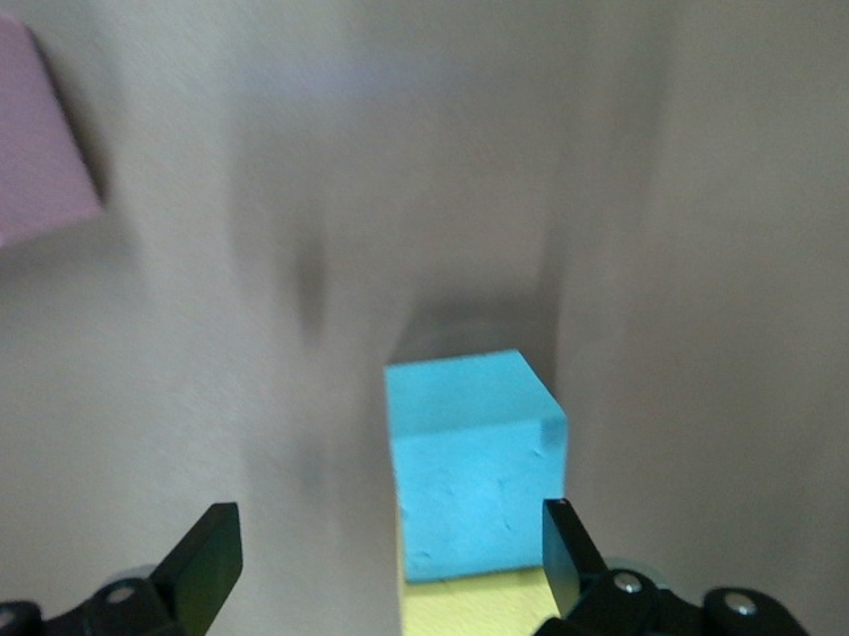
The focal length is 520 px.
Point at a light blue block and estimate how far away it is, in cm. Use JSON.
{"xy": [475, 423], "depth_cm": 16.5}
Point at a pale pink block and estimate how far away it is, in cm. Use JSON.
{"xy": [48, 192], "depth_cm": 16.0}
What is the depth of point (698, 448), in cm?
25.9
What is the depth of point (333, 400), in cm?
21.6
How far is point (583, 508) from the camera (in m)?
0.259
